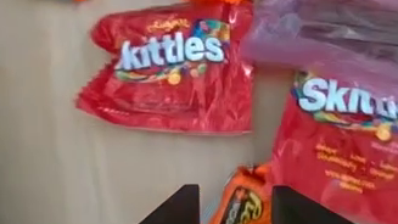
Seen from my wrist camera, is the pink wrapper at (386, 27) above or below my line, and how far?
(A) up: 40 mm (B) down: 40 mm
A
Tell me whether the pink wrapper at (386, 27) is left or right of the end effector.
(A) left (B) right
B
